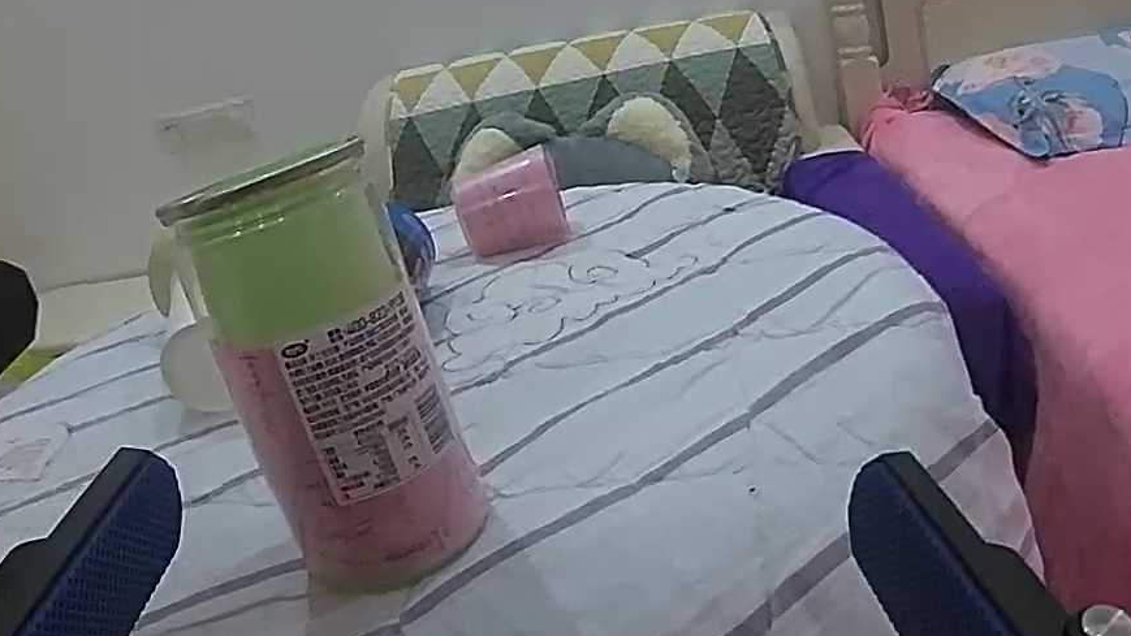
Operator: Quick one: the printed label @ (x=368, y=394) wider than 0.024 m? Answer yes or no.
Robot: Yes.
Operator: Answer farther or closer: relative to the camera, which way must the printed label move to reach the small pink cup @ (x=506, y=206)?
Robot: Farther.
Operator: Tell me whether the printed label needs to go down or up in the image to reach the small pink cup.
Robot: Up.
Operator: With the wrist camera held in place, toward which side should the printed label be moved to centre it horizontally in the image?
Robot: Right.
